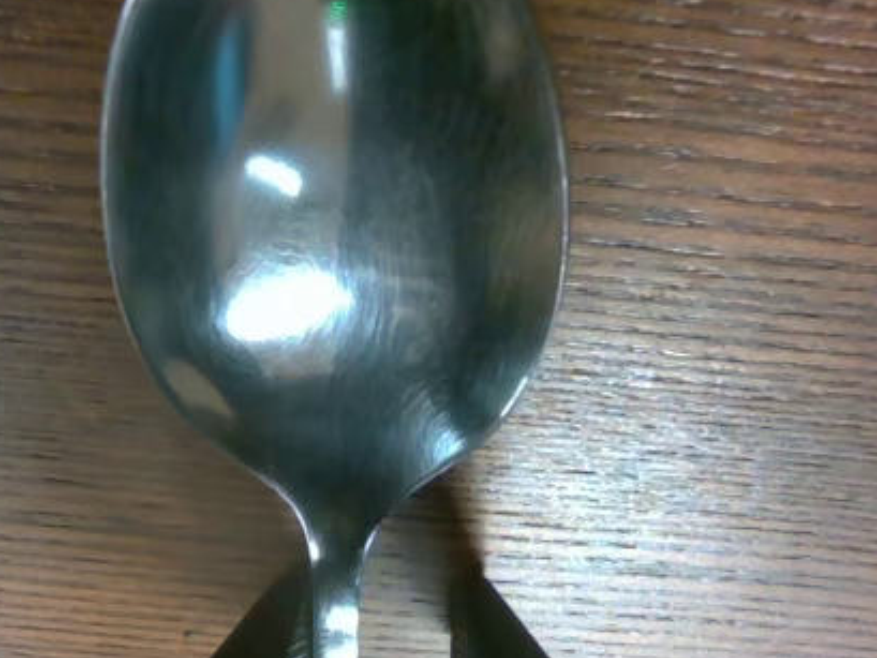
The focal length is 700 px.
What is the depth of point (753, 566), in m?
0.094
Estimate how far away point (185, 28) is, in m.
0.066
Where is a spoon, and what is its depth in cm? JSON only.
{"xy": [335, 168], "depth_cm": 7.1}
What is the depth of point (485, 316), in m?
0.078
